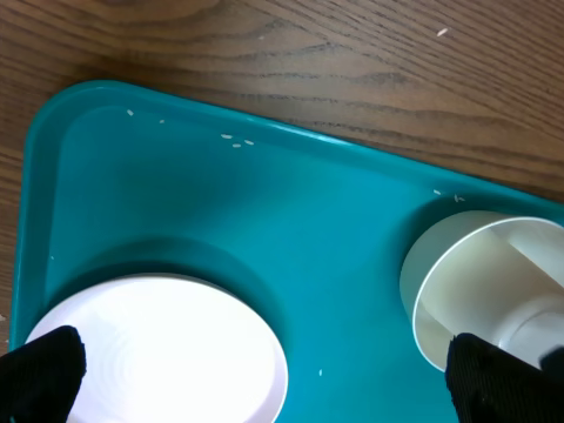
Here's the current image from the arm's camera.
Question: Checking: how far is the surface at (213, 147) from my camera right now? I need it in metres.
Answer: about 0.235 m

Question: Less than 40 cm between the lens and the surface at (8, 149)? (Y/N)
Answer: Y

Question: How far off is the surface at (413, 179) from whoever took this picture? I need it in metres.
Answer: about 0.259 m

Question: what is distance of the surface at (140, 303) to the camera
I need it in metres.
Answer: about 0.260 m

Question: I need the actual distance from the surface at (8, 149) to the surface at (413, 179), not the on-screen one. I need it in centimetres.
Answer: about 25.5 cm

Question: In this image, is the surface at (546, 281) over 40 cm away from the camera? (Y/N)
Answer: N

